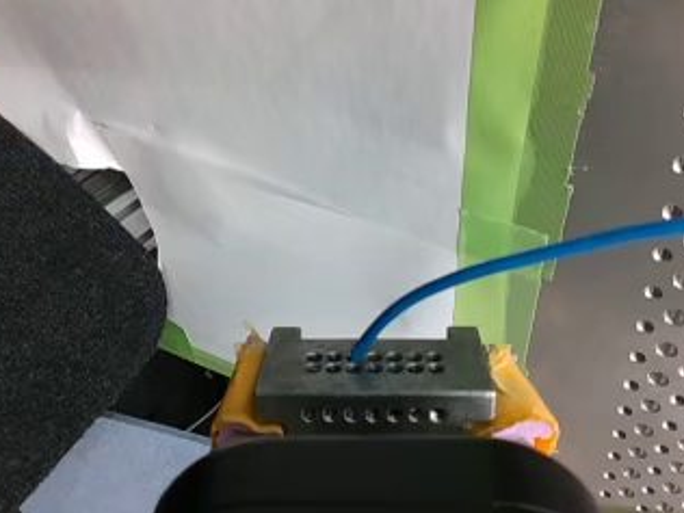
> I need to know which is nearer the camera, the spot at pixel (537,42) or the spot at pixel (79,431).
the spot at pixel (537,42)
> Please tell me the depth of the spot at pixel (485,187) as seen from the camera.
26.7 cm
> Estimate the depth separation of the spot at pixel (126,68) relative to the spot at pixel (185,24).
5.4 cm
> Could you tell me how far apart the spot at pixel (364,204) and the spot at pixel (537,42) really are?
12.3 cm
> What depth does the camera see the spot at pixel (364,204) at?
31.8 cm
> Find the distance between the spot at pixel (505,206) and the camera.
26.8 cm
